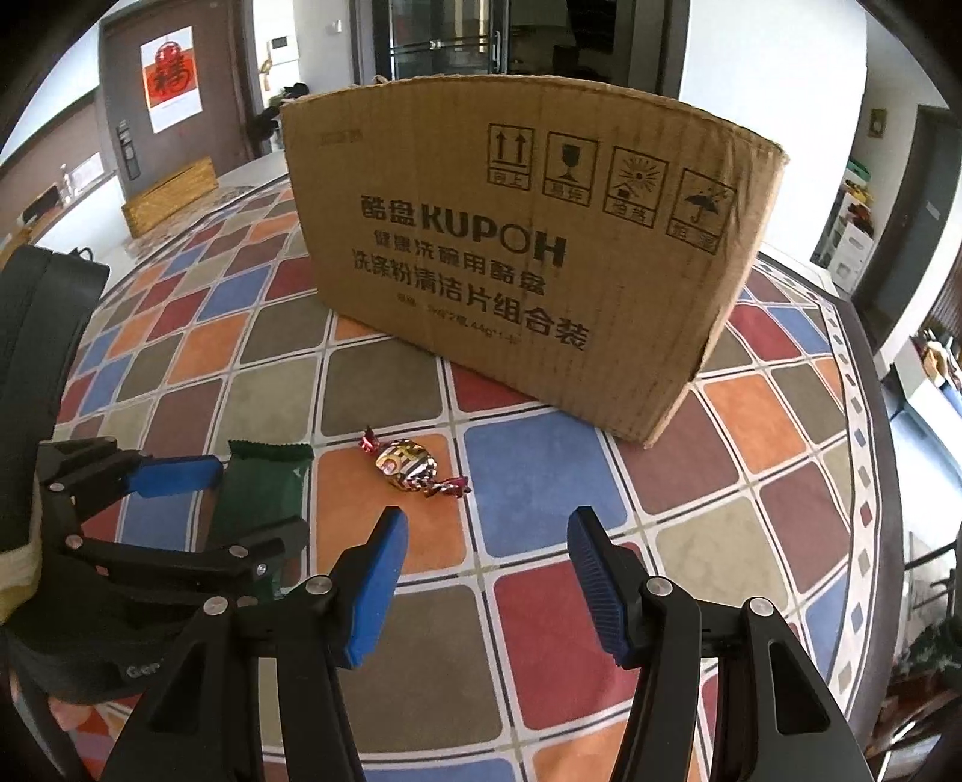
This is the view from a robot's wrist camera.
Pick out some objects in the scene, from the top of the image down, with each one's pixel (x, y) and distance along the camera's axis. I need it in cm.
1. cardboard box: [582, 248], 11.4 cm
2. wrapped candy: [406, 464], 15.2 cm

